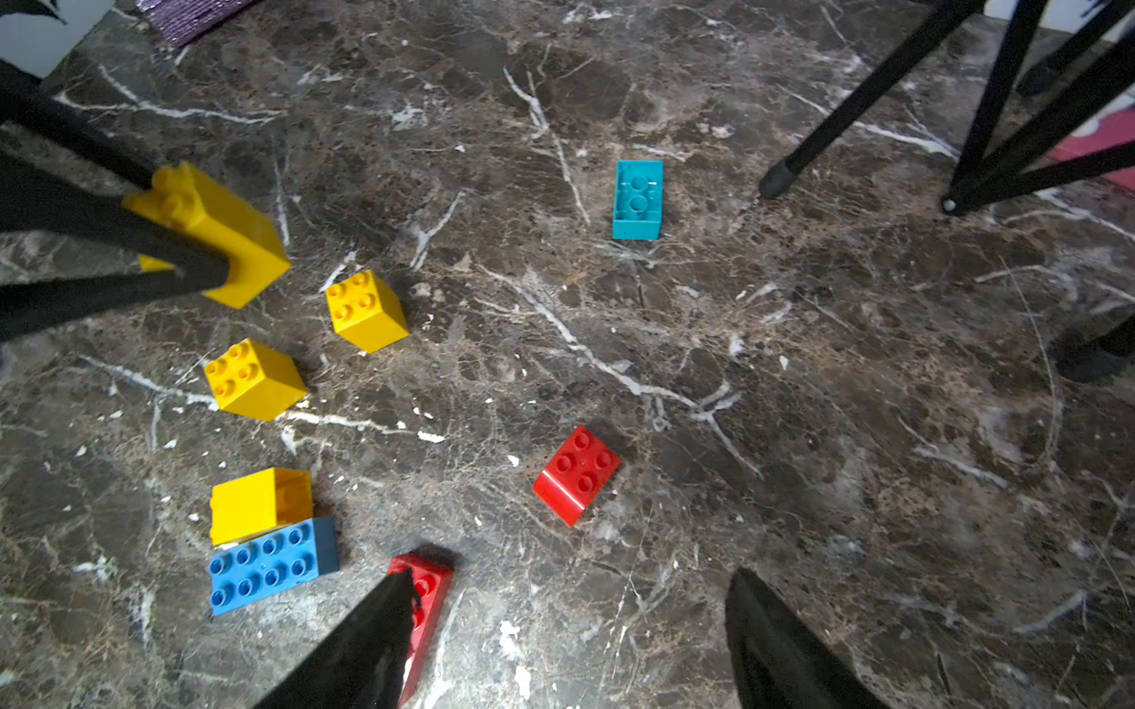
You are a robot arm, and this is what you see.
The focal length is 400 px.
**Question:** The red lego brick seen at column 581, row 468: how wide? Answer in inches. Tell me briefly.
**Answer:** Something like 1.2 inches.

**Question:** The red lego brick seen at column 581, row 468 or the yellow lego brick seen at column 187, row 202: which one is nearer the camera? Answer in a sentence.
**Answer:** That's the yellow lego brick.

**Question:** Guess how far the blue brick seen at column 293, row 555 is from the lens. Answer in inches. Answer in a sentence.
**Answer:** I'd say 9.1 inches.

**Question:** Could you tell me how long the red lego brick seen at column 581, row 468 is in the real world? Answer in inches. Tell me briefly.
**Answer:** Looks like 1.8 inches.

